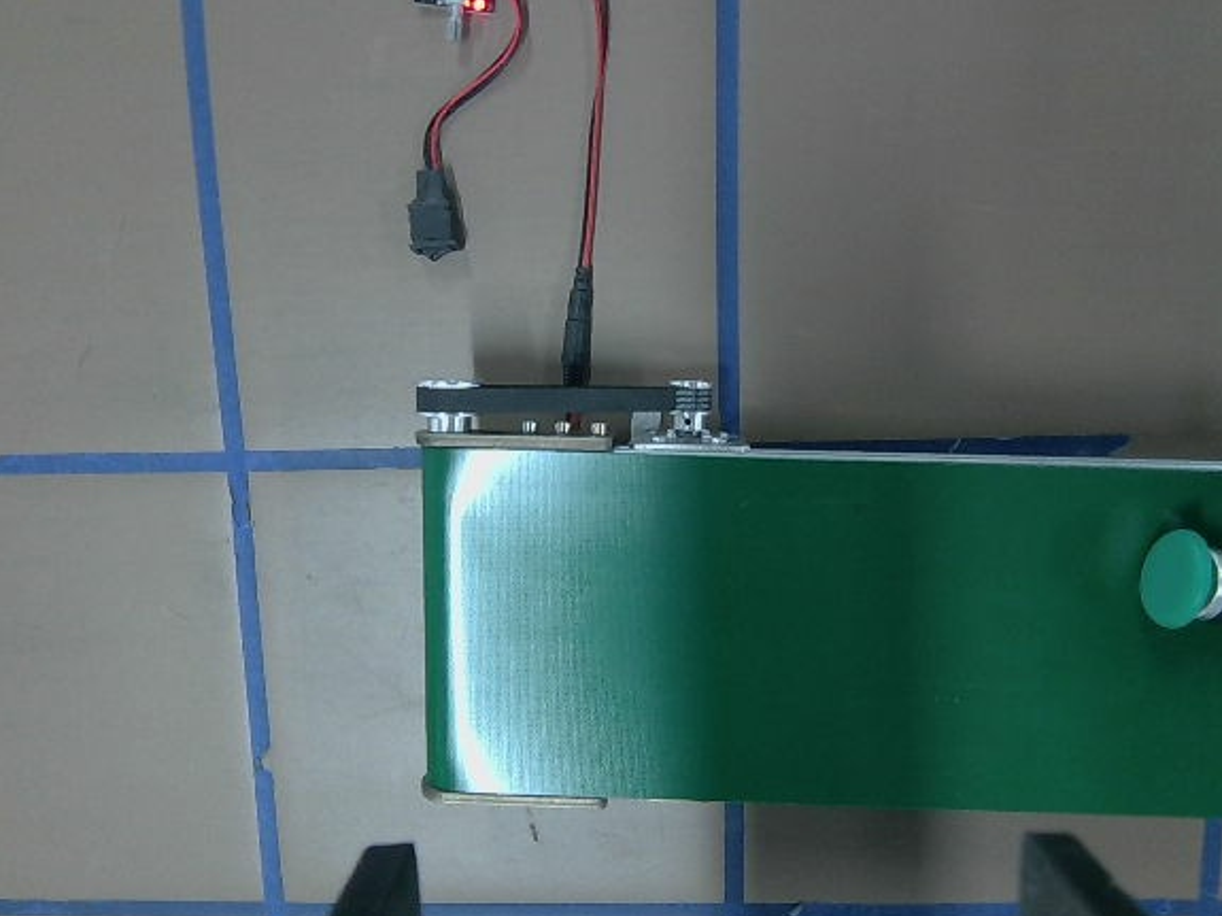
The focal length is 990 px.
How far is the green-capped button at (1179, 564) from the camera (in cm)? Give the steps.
Real size ≈ 3.8 cm
Edges: (1179, 530), (1179, 628)
Size in the image = 628 - 530 = 98 px
Depth = focal length · real size / size in the image = 990 · 3.8 / 98 = 38.4 cm
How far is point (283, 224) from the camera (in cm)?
46.0
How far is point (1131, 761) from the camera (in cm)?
41.0
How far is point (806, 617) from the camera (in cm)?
40.7
